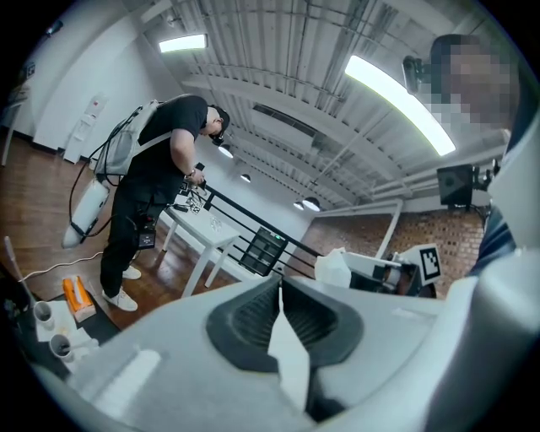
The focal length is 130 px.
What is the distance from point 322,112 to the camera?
5.239 ft

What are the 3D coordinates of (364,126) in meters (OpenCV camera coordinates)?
(1.315, -1.267, 1.379)

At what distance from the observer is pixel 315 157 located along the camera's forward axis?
9.717ft

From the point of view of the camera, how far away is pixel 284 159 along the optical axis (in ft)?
11.105

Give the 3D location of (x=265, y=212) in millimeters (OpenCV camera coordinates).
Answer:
(-306, -58, 4659)

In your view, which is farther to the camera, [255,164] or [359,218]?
[255,164]

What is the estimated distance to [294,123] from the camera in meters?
1.976

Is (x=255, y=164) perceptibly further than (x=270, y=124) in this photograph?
Yes

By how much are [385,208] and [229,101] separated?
171.35 inches

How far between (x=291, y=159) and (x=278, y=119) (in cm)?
147.0

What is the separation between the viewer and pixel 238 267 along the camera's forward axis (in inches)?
68.32

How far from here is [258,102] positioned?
173.7 cm

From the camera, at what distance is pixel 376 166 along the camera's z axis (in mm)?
1636

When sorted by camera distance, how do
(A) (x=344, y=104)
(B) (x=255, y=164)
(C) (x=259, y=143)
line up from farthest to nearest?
(B) (x=255, y=164)
(C) (x=259, y=143)
(A) (x=344, y=104)

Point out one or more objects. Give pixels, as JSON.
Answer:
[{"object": "white tissue strip", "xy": [288, 355]}]

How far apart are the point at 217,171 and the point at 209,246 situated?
4.729 meters

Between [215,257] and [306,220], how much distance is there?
3569 millimetres

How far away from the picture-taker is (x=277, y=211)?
4655mm
